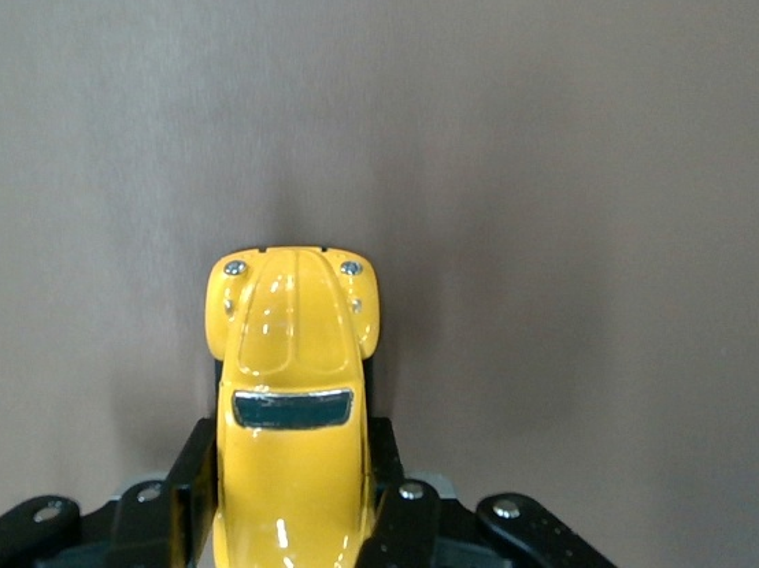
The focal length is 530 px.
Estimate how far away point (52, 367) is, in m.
0.15
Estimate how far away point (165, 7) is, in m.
0.15
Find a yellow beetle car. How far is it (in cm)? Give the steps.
Position in the image: (292, 311)
Edges: (218, 407), (365, 407)
Apparent size = 365 − 218 = 147 px
Physical size ≈ 3.6 cm
Depth = focal length × physical size ÷ apparent size = 530 × 3.6 ÷ 147 = 13.0 cm
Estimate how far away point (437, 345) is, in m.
0.16
